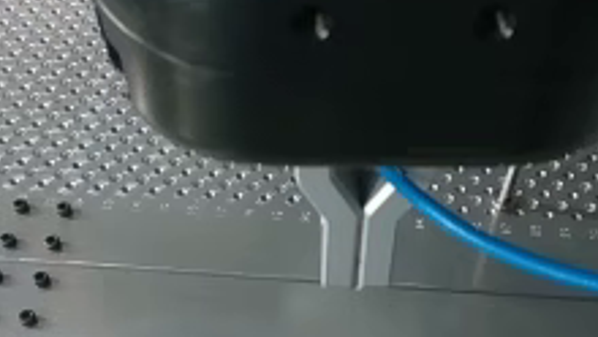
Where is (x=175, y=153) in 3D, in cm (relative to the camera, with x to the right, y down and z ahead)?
(-9.2, -1.1, 61.7)

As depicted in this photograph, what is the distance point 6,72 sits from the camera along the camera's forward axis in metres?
0.674

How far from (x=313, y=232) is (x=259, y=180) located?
0.062 meters

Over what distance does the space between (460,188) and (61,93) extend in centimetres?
32.0

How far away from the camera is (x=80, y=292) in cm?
52.6

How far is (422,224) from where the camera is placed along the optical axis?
1.887ft

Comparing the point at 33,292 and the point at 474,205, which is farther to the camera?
the point at 474,205

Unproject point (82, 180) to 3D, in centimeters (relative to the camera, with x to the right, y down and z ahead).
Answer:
(-15.5, 0.9, 59.3)

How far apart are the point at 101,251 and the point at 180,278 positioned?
2.30 inches

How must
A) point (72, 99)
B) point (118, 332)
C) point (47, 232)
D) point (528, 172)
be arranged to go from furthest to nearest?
point (72, 99), point (528, 172), point (47, 232), point (118, 332)

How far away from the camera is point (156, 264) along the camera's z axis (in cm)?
54.3

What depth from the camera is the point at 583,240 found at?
1.862ft

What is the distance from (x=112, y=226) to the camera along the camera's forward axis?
1.851ft

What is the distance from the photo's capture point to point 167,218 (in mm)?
571

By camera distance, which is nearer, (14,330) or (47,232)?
(14,330)

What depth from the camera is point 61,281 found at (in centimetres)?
53.1

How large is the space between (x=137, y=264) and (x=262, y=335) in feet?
0.327
